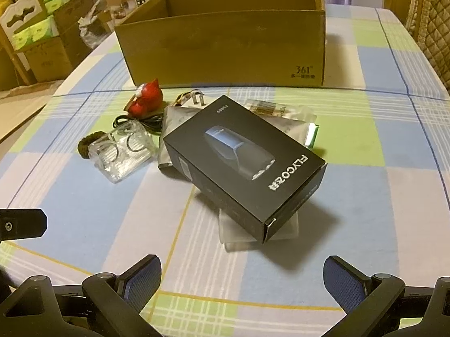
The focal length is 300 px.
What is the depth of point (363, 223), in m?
0.291
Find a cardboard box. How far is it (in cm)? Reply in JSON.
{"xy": [259, 30], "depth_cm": 39.5}
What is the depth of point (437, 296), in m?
0.069
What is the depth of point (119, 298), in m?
0.078
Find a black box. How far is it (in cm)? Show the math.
Location: (248, 167)
Edges: (209, 199), (272, 126)
Apparent size = sqrt((272 - 209)^2 + (199 - 126)^2) = 96 px
Physical size ≈ 8.6 cm
Distance = focal length * physical size / apparent size = 300 * 8.6 / 96 = 26.9 cm
